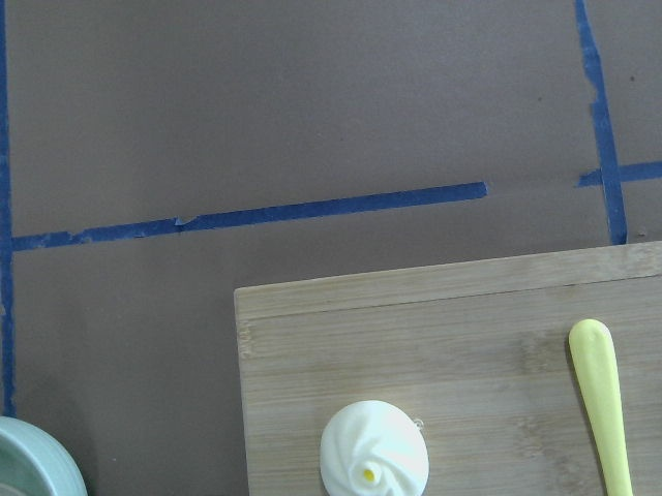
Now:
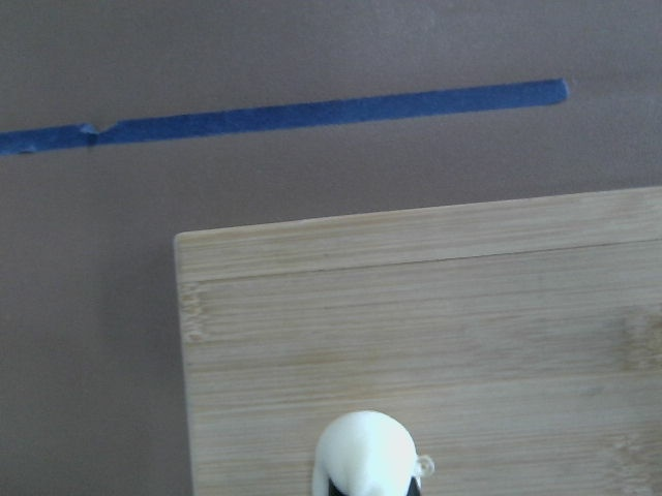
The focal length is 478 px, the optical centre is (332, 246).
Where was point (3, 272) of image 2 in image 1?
[124, 314]
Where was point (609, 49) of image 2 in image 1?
[514, 161]
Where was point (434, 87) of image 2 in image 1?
[399, 189]
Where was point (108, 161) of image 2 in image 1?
[190, 242]
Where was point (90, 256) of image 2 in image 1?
[179, 303]
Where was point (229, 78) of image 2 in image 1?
[266, 186]
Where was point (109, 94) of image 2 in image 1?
[191, 199]
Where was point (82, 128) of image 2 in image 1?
[174, 221]
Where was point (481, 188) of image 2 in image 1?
[431, 255]
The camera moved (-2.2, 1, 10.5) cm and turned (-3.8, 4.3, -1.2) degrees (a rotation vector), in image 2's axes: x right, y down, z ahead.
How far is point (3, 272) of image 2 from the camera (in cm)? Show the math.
In image 1: (124, 314)
Lens distortion: small
Corrected for the turn = (124, 314) rotated by (3.8, -4.3, 1.2) degrees = (80, 279)
Parallax in x = 80 - 3 = 77 px
Pixels from centre = 80 - 332 = -252 px
Depth = (focal length × move right - pixels from centre × move ahead) / parallax = (478 × (-2.2) - (-252) × 10.5) / 77 = (-1051.6 - (-2646)) / 77 = 1594.4 / 77 = 20.7 cm
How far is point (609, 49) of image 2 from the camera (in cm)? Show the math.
In image 1: (514, 161)
Lens distortion: small
Corrected for the turn = (514, 161) rotated by (3.8, -4.3, 1.2) degrees = (478, 134)
Parallax in x = 478 - 609 = -131 px
Pixels from centre = 478 - 332 = 146 px
Depth = (focal length × move right - pixels from centre × move ahead) / parallax = (478 × (-2.2) - 146 × 10.5) / (-131) = (-1051.6 - 1533) / (-131) = -2584.6 / (-131) = 19.7 cm
